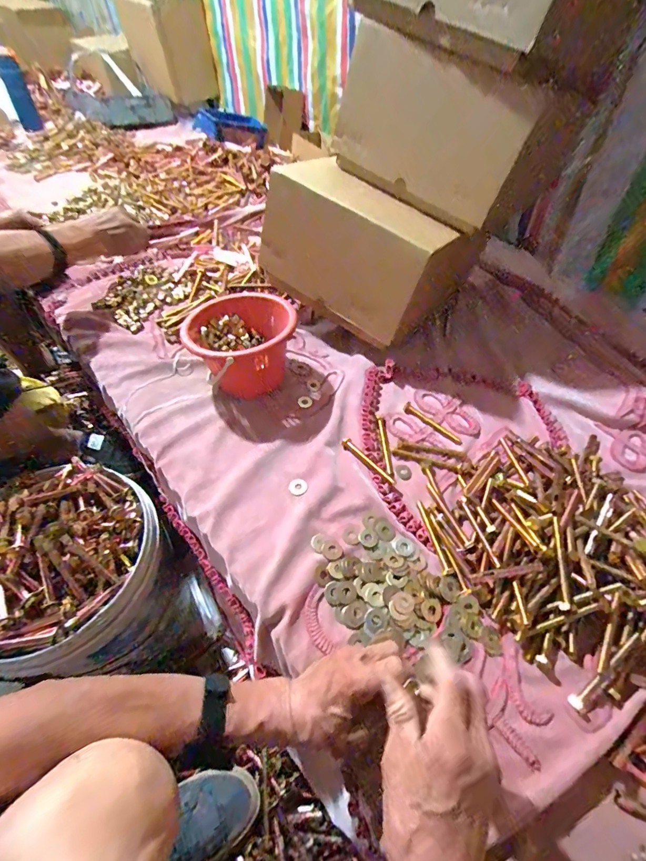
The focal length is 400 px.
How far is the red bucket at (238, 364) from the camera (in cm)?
66.1
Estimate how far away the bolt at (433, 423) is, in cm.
64.5
